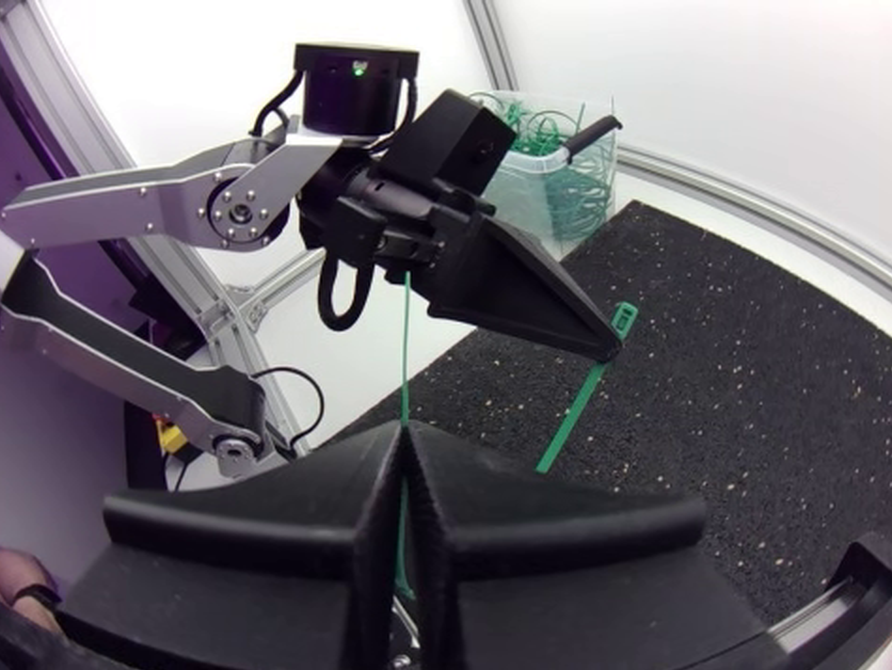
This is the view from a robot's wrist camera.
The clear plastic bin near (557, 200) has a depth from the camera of 19.7 inches.
